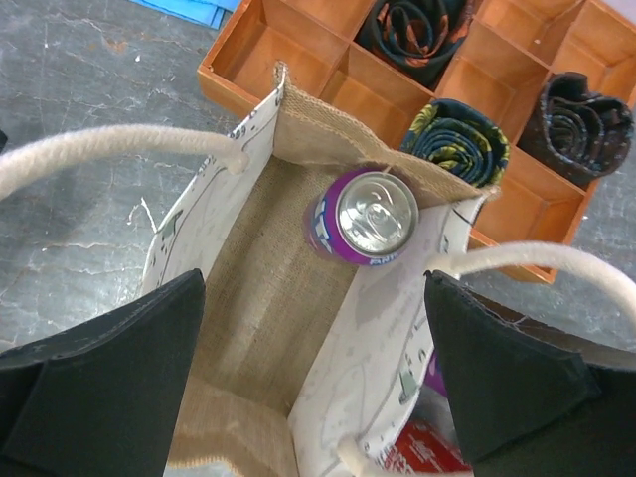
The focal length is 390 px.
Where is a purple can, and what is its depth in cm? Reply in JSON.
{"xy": [361, 223], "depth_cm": 23.9}
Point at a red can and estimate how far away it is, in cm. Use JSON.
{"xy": [420, 451], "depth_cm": 29.4}
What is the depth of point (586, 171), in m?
0.317
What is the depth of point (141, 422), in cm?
9.6
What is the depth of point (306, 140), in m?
0.254
